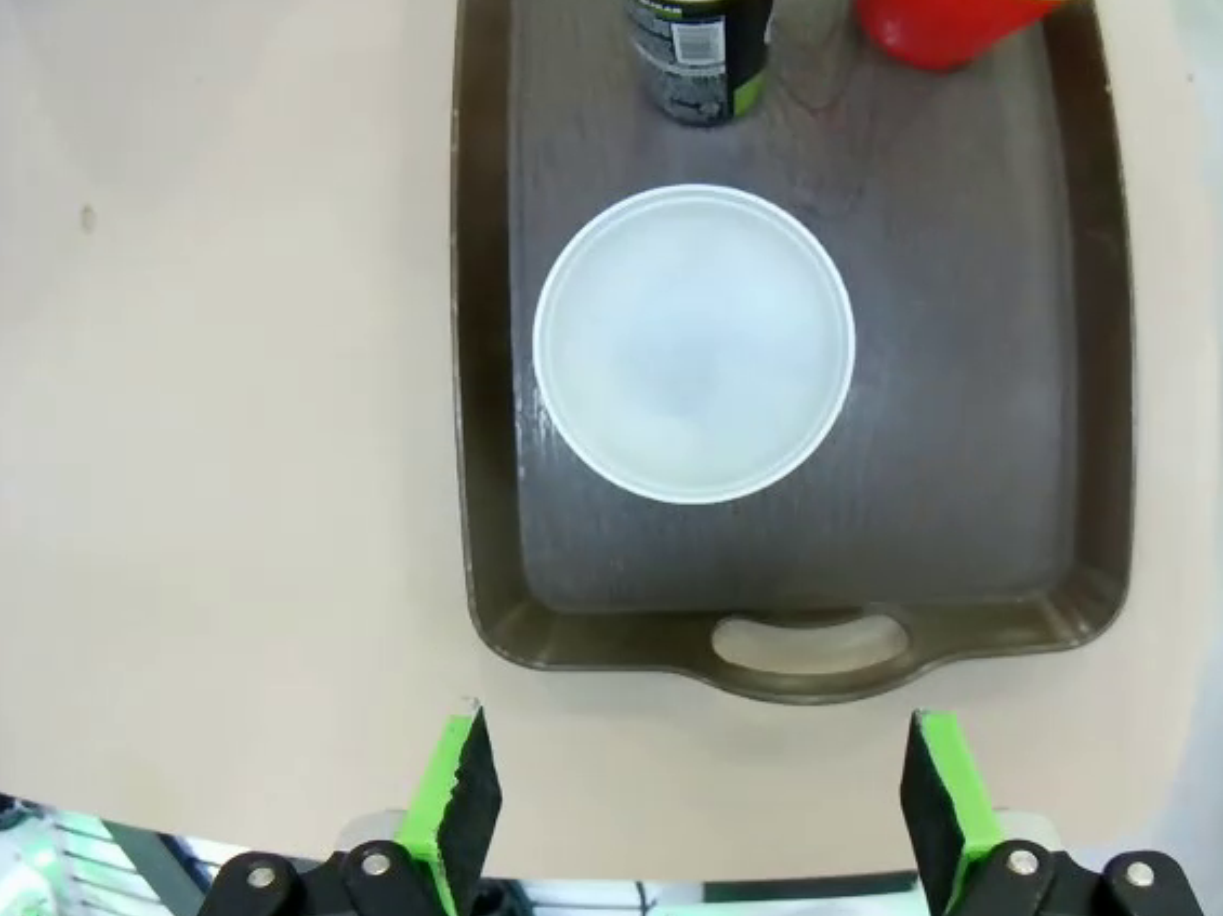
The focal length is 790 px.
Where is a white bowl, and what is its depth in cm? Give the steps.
Pixel: (693, 343)
Edges: (693, 185), (693, 503)
Span in pixels = 503 − 185 = 318 px
True span ≈ 11.8 cm
Distance = focal length × true span ÷ span in pixels = 790 × 11.8 ÷ 318 = 29.3 cm
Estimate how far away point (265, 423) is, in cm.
33.5
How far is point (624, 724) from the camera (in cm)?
35.4
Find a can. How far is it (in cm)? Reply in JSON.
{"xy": [693, 44], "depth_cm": 22.3}
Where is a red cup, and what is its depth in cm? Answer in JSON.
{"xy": [942, 18], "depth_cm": 24.2}
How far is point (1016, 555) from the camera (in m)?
0.337
